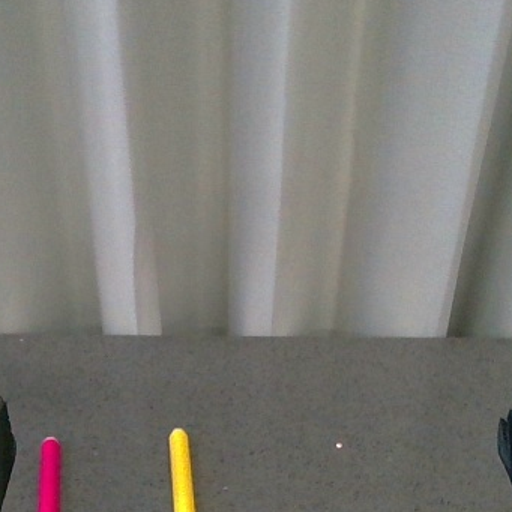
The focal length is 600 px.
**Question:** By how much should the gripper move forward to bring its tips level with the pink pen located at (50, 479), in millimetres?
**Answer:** 244 mm.

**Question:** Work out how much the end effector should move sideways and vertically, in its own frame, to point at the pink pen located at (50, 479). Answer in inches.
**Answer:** Left 4.8 in; down 11.3 in.

